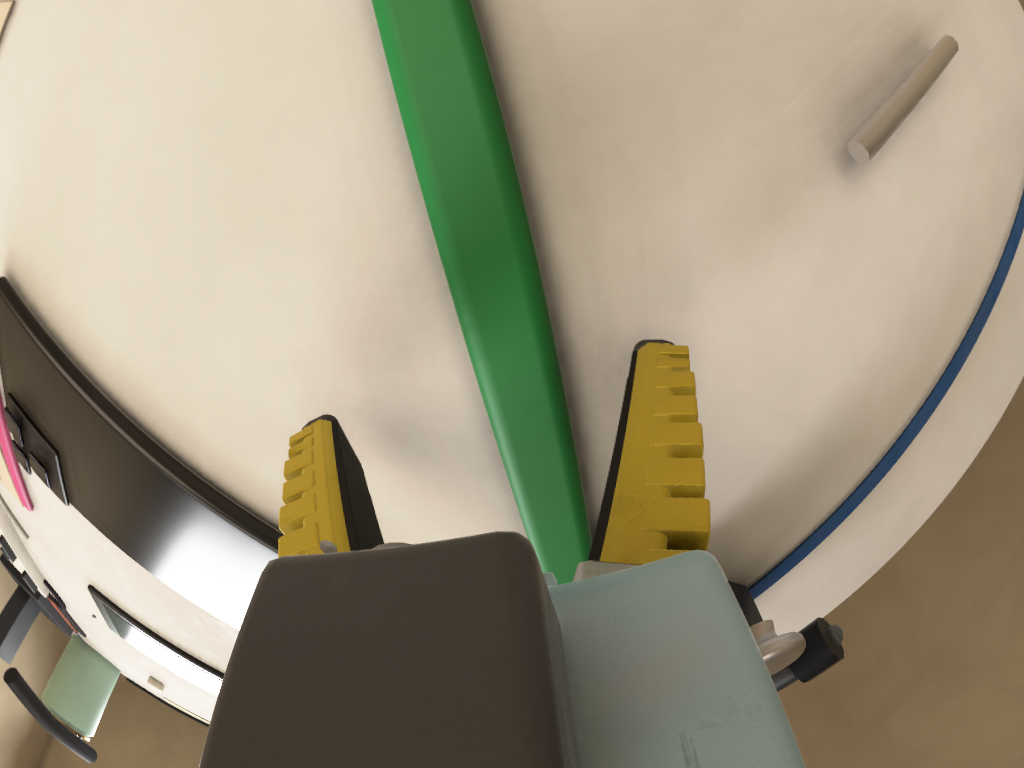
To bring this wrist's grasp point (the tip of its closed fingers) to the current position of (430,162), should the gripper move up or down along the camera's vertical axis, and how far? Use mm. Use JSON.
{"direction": "up", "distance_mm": 80}

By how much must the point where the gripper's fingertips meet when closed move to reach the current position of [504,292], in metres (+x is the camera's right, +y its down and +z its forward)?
(0.007, -0.041, -0.010)

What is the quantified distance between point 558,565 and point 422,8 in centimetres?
25.2

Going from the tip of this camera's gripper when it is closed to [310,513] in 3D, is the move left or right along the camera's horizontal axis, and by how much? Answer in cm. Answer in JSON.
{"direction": "left", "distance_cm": 4.2}

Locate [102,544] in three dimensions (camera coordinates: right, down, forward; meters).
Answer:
(-0.459, 0.180, 0.250)

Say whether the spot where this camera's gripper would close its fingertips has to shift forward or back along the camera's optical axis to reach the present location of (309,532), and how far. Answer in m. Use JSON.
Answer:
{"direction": "back", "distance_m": 0.059}

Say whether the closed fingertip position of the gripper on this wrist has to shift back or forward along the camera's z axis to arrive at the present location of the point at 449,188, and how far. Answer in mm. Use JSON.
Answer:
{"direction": "back", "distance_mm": 27}

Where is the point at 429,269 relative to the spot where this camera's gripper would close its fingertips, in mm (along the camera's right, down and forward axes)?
(-22, -53, 3)

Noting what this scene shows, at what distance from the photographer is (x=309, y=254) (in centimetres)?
13.9

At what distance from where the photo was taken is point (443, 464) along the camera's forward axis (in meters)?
0.187

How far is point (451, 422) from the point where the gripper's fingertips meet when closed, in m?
0.039

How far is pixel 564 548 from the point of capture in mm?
192

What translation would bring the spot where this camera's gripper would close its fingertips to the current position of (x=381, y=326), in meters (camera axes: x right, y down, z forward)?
(-0.044, -0.033, 0.013)

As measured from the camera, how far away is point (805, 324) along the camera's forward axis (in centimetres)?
15.7

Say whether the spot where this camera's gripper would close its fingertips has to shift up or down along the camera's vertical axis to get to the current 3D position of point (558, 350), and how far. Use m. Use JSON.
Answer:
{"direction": "up", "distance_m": 0.024}

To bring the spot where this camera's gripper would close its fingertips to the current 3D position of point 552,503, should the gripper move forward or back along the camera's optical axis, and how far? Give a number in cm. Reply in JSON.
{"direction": "forward", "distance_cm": 3.5}

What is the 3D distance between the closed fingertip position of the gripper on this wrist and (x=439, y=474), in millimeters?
65

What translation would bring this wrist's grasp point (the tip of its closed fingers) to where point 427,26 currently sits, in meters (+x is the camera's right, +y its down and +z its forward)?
(-0.017, -0.123, -0.054)

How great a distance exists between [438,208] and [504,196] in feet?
0.071
